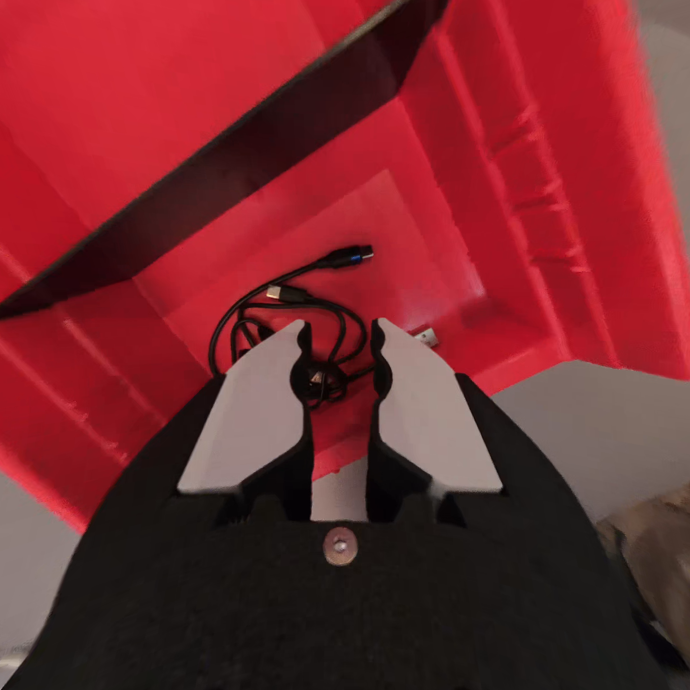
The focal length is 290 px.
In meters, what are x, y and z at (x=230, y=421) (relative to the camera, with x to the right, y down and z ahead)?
(-0.030, 0.020, 0.076)

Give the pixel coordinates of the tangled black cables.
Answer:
(293, 294)

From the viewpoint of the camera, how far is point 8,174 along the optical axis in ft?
0.47

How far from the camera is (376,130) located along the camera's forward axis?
0.499 feet

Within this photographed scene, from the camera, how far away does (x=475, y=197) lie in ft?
0.45

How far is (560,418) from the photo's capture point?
211 mm

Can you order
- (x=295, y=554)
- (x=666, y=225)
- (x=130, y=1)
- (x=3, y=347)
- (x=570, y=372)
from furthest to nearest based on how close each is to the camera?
1. (x=570, y=372)
2. (x=130, y=1)
3. (x=3, y=347)
4. (x=666, y=225)
5. (x=295, y=554)

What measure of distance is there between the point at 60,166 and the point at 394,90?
181 mm

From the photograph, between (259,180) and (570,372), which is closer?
(259,180)

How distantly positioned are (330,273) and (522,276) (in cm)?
10.1

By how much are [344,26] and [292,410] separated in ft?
0.59

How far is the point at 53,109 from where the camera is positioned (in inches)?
5.89

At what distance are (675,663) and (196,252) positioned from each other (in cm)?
53.9

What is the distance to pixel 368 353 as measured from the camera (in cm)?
19.3

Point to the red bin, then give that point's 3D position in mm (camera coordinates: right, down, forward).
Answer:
(485, 156), at (56, -74, 114)

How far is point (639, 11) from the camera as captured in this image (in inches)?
5.44

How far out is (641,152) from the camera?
6.9cm

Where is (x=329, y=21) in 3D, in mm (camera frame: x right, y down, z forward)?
(-7, -154, 138)

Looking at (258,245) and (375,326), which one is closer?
(375,326)
